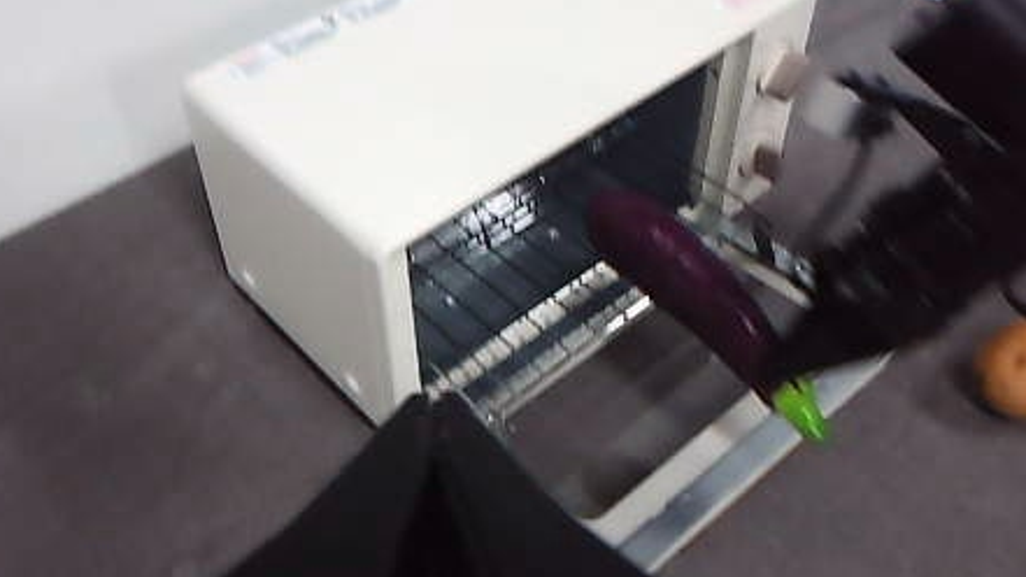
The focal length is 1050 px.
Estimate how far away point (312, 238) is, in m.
0.592
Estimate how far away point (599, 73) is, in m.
0.622
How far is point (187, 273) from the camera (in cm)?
81.5
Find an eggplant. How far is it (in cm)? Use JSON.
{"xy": [736, 340], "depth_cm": 54.3}
